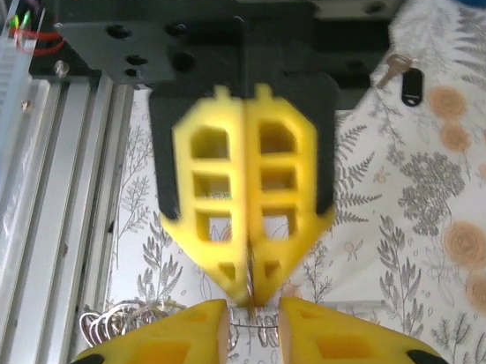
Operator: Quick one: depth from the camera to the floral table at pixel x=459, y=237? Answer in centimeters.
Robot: 29.8 cm
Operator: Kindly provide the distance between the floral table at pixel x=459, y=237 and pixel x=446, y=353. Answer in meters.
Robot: 0.098 m
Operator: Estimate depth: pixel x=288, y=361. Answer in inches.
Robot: 3.0 in
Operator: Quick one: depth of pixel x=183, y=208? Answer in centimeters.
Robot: 9.8 cm
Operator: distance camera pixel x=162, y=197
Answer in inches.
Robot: 3.9 in
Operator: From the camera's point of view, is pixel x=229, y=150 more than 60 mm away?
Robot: yes
